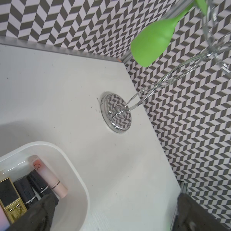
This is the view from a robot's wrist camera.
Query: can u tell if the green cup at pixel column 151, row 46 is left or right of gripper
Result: right
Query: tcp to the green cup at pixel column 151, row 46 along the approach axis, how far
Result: 32.4 centimetres
